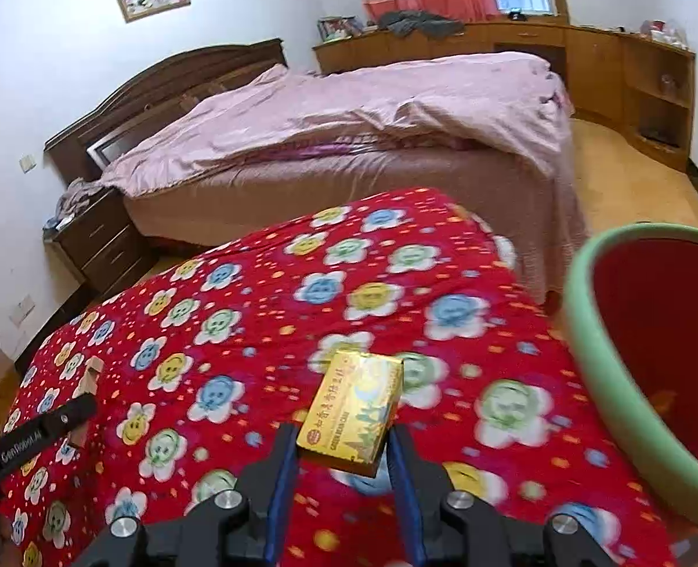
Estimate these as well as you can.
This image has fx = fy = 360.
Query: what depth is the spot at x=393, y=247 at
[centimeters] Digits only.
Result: 28.9
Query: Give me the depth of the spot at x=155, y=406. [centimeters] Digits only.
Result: 21.8
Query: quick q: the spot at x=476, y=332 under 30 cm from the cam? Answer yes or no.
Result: Yes.
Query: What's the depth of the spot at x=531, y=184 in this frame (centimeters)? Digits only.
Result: 63.4
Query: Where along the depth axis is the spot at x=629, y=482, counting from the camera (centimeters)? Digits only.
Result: 10.6
